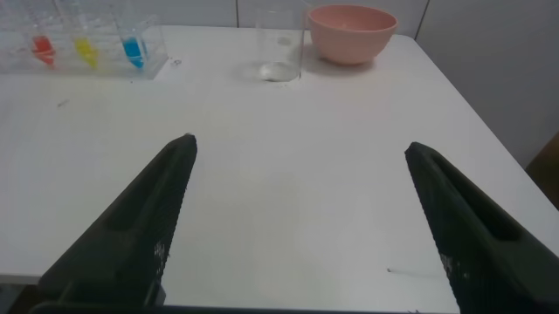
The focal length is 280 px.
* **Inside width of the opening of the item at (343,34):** 139 millimeters
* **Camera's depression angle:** 42 deg
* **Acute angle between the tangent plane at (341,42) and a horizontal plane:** 71 deg
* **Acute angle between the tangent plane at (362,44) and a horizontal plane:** 71 deg
